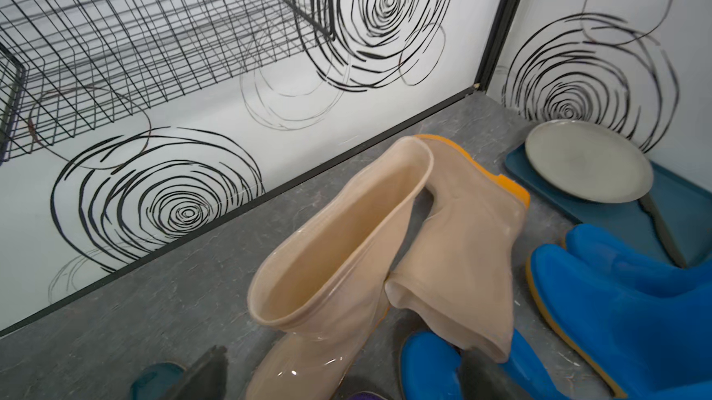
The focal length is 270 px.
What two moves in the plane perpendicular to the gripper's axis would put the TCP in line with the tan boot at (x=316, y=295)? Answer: left 0.7 inches, down 1.2 inches
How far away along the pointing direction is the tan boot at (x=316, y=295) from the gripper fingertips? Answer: 2.3 inches
